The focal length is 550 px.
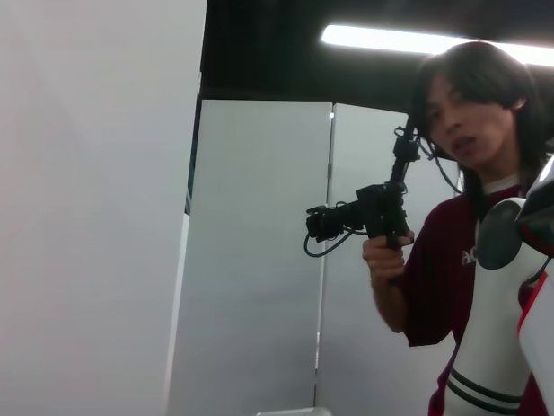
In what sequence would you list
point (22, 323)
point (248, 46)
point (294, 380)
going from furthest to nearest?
point (248, 46) → point (294, 380) → point (22, 323)

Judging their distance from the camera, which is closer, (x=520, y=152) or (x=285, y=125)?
(x=520, y=152)

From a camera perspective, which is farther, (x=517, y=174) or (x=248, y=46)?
(x=248, y=46)

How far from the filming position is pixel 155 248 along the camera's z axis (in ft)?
2.835

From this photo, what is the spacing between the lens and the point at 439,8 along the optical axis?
3.773m

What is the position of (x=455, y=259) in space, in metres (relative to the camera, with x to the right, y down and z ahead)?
(0.321, 0.092, 0.995)

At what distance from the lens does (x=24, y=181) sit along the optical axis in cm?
85.4

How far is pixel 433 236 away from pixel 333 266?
0.433 metres

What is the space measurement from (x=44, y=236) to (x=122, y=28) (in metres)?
0.382

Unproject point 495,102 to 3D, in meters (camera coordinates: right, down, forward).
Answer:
(0.350, -0.169, 0.892)

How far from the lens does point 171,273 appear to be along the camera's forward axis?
86.0 cm

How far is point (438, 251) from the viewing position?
1.030m

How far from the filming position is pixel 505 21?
151.29 inches

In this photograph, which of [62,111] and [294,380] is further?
[294,380]

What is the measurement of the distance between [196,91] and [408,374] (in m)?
0.920

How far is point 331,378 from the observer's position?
54.67 inches

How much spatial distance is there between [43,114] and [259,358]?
2.613 feet

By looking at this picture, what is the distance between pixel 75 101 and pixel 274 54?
3.687 m

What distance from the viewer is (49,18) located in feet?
3.061

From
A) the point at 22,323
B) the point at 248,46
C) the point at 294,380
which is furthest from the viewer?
the point at 248,46

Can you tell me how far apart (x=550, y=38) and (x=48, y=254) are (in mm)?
4078

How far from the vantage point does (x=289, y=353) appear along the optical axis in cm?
138.9

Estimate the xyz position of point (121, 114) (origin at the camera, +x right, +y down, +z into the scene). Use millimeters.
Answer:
(-258, -155, 908)
